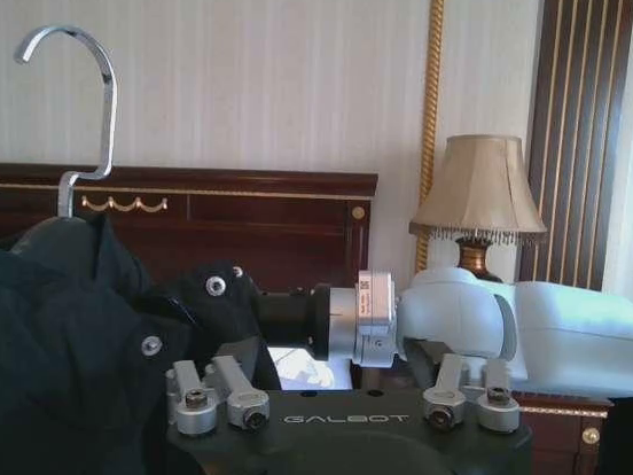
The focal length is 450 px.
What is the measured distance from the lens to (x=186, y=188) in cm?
174.4

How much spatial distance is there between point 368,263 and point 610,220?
0.913 meters

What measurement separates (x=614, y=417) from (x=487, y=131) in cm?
117.9

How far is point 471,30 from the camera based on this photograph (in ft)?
5.521

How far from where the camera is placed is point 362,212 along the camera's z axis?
1706mm

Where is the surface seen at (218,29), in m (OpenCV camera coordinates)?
(-0.377, -0.800, 1.737)

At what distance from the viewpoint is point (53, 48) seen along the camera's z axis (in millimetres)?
1781

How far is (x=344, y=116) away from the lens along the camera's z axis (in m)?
1.738

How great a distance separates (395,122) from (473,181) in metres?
0.469

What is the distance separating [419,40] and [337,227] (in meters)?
0.758

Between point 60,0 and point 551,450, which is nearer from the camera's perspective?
point 551,450

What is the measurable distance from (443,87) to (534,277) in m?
0.799

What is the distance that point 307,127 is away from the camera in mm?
1750

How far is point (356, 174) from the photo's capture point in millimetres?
1702

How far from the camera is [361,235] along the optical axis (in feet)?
5.635

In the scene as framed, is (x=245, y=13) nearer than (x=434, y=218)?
No

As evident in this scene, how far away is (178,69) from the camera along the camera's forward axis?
1.760 meters

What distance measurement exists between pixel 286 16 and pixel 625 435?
200.5 cm

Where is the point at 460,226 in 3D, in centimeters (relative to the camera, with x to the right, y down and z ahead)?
(43.3, -3.3, 136.9)

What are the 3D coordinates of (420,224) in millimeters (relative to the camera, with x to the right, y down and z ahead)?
(339, -43, 1488)
